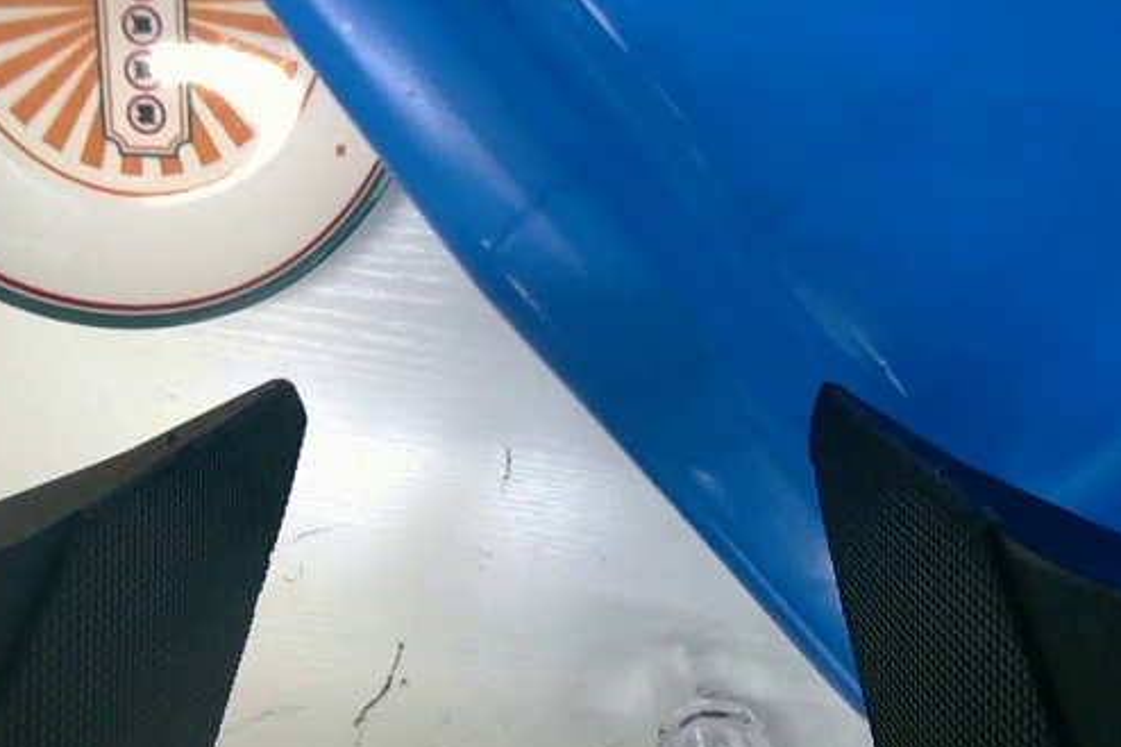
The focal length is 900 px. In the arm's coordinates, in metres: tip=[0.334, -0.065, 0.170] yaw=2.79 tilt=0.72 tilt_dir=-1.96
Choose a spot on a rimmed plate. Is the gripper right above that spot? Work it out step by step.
Rimmed plate: at (100, 135)
Spot straight below the gripper: (552, 372)
Offset right in the picture: about -0.149 m
Offset up in the picture: about 0.046 m
Picture right, in the arm's axes = (cos(yaw), sin(yaw)) = (cos(2.79), sin(2.79)) = (-0.939, 0.344)
Picture up, in the arm's axes = (-sin(yaw), cos(yaw)) = (-0.344, -0.939)
Move = offset right * picture right + offset up * picture up = -0.149 * (-0.939, 0.344) + 0.046 * (-0.344, -0.939) = (0.124, -0.094) m
New position = tip + move = (0.334, -0.065) + (0.124, -0.094) = (0.458, -0.159) m
Distance to move = sqrt(0.124^2 + (-0.094)^2) = 0.156 m
Lined up (within 0.02 m)? 0.156 >= 0.02, so no
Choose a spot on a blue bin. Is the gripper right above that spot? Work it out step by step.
Blue bin: at (786, 66)
Spot straight below the gripper: (552, 372)
Offset right in the picture: about 0.076 m
Offset up in the picture: about 0.069 m
Picture right, in the arm's axes = (cos(yaw), sin(yaw)) = (cos(2.79), sin(2.79)) = (-0.939, 0.344)
Picture up, in the arm's axes = (-sin(yaw), cos(yaw)) = (-0.344, -0.939)
Move = offset right * picture right + offset up * picture up = 0.076 * (-0.939, 0.344) + 0.069 * (-0.344, -0.939) = (-0.095, -0.039) m
New position = tip + move = (0.334, -0.065) + (-0.095, -0.039) = (0.239, -0.104) m
Distance to move = sqrt((-0.095)^2 + (-0.039)^2) = 0.103 m
Lined up (within 0.02 m)? 0.103 >= 0.02, so no
